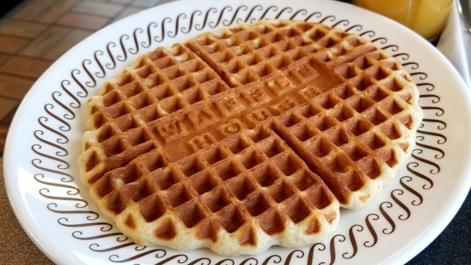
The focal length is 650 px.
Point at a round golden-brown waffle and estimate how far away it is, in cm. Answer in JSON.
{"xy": [249, 138], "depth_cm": 33.7}
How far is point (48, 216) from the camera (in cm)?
30.9
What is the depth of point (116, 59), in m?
0.39
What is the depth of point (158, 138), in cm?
34.3
